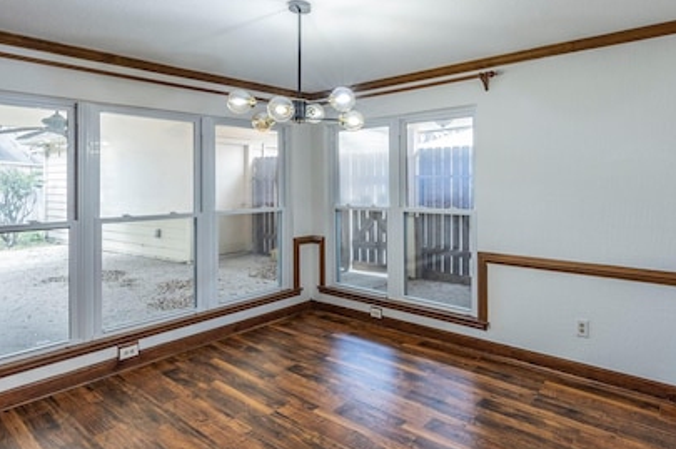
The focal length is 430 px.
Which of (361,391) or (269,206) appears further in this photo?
(269,206)

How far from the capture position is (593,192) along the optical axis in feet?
9.69

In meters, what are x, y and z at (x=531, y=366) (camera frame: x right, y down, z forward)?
(1.54, 1.11, 3.35)

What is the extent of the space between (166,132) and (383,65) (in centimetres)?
206

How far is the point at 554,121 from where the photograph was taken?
310cm

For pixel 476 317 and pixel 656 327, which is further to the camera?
pixel 476 317

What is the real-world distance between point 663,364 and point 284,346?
9.79 feet

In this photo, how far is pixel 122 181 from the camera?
3.91m

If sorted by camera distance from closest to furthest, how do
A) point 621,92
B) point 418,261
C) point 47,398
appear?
point 621,92
point 47,398
point 418,261

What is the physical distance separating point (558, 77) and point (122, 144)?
11.8 ft

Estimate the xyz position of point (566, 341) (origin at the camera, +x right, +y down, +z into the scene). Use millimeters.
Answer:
(1756, 885, 3190)

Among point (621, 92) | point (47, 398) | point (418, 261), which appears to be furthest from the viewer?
point (418, 261)

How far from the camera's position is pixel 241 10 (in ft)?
8.58

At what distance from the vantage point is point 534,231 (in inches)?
131

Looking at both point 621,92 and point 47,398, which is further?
point 47,398

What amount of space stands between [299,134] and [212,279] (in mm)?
1848

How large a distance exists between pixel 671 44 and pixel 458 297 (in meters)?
2.64

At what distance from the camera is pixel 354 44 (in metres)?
3.20

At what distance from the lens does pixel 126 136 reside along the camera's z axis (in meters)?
3.90

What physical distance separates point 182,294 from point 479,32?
3472 mm

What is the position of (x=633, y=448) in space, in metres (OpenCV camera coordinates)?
(1.63, 1.22, 2.30)

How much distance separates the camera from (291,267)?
5.13 metres

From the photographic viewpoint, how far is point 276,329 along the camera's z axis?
4.62 m
